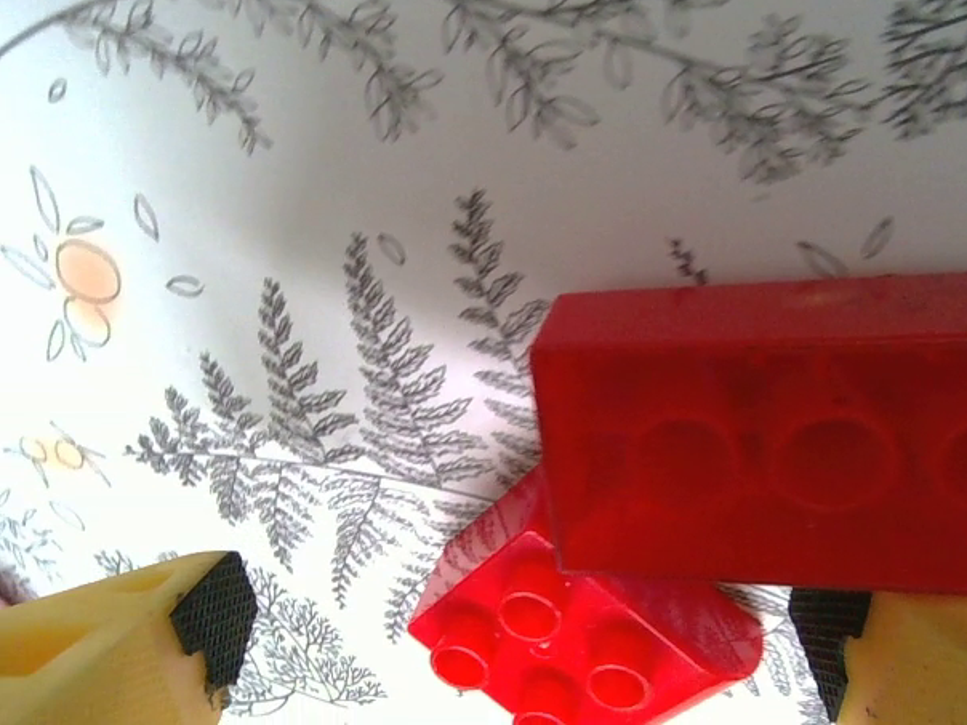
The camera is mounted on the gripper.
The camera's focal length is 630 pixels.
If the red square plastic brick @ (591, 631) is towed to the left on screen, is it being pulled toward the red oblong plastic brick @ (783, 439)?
No
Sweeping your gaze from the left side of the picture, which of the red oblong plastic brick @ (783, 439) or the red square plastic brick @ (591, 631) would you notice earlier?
The red square plastic brick
